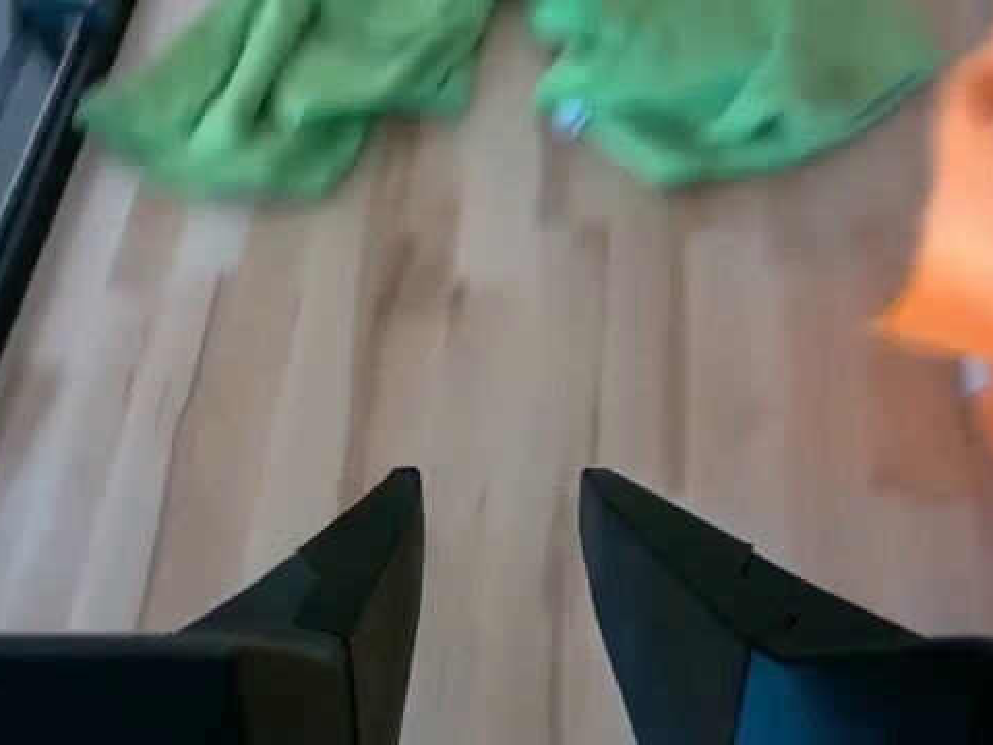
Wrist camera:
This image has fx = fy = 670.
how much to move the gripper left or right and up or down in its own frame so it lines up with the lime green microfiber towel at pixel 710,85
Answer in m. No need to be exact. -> 0.14 meters to the right, then 0.08 meters up
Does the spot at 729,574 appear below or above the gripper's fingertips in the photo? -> below
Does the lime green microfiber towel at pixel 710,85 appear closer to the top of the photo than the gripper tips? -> yes
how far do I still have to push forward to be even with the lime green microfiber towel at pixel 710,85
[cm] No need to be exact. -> 32 centimeters
